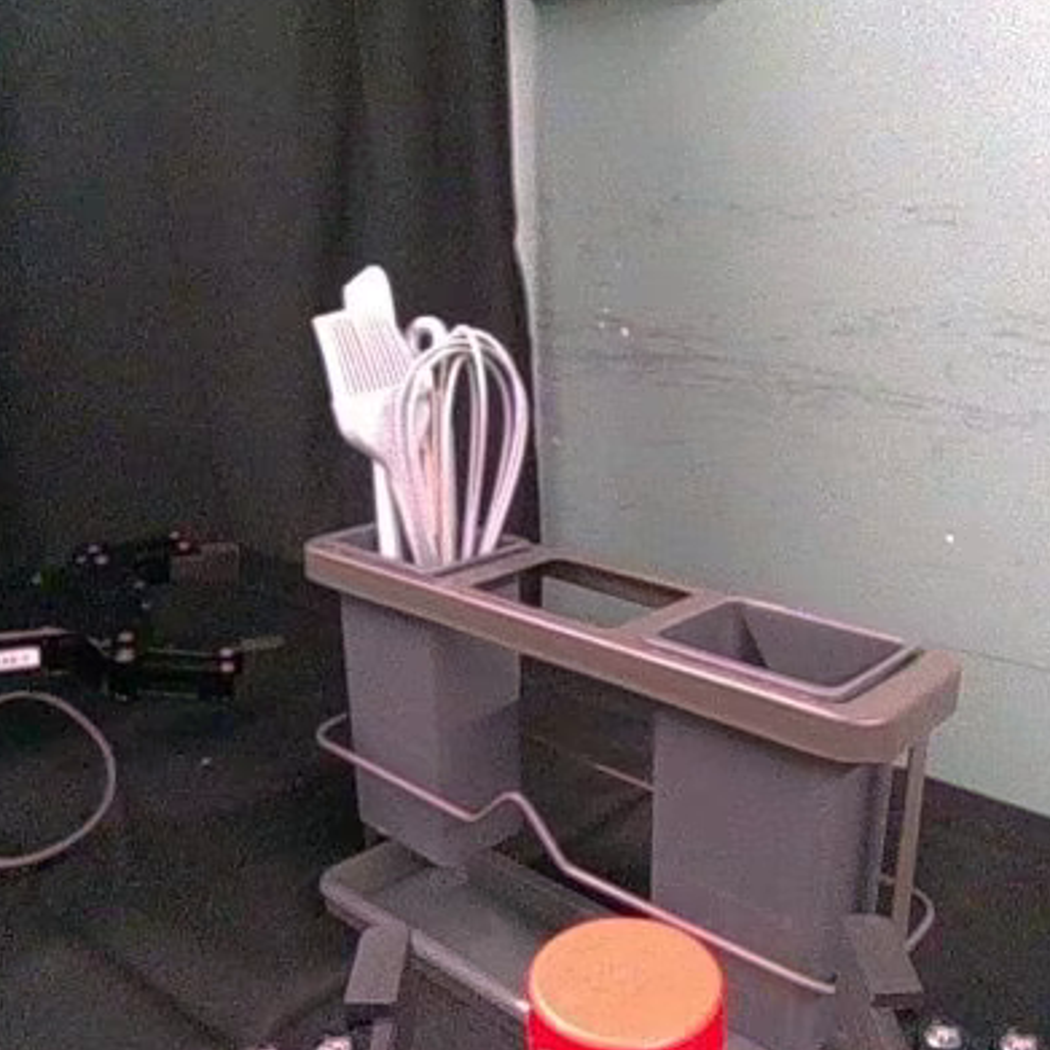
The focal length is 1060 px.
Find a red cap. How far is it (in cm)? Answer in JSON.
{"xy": [621, 1043], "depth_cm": 13.9}
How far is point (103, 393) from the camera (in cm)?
87.4
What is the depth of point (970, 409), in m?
0.777
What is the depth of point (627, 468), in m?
1.004
